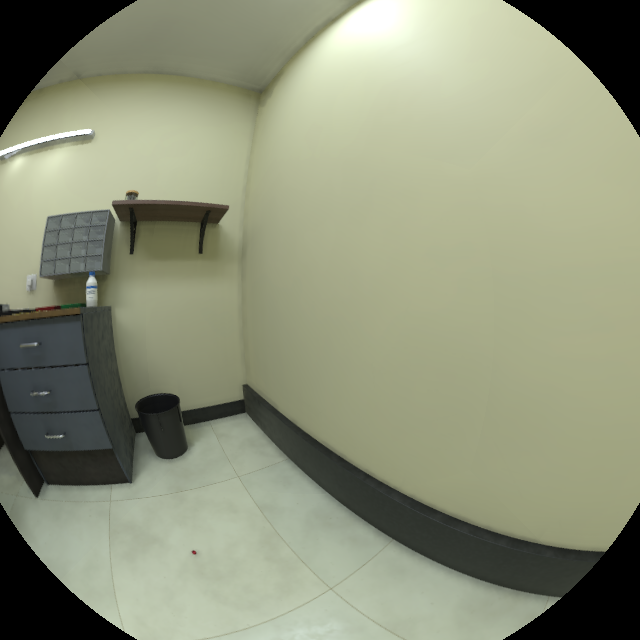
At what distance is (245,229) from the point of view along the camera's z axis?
3.928 ft

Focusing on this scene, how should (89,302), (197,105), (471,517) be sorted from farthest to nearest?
(197,105) → (89,302) → (471,517)

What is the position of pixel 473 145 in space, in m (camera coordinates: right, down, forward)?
(0.308, -0.350, 0.269)

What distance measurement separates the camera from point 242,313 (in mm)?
1279

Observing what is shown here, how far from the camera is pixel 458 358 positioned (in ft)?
1.203

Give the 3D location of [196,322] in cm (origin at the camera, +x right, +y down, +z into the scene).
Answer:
(-69.1, 1.4, 111.1)

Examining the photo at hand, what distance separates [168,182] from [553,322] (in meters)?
1.632

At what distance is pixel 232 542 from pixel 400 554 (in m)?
0.513

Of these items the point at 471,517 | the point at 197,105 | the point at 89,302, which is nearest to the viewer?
the point at 471,517

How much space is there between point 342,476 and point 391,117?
1080mm

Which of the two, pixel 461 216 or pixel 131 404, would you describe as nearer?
pixel 461 216

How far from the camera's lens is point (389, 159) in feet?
1.423

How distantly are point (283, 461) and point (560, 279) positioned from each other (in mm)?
1122

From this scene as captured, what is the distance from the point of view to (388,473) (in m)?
0.500

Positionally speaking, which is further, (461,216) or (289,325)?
(289,325)

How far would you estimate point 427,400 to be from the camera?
0.421m

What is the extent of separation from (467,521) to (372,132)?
1.053 m

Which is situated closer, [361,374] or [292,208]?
[361,374]

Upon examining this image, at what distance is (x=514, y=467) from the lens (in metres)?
0.245

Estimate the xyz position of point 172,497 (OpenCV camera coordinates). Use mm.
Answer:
(-570, 685, 524)

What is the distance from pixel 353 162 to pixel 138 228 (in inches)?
44.03

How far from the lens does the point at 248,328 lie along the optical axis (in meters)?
1.211

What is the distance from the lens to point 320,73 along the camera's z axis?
1.864 ft
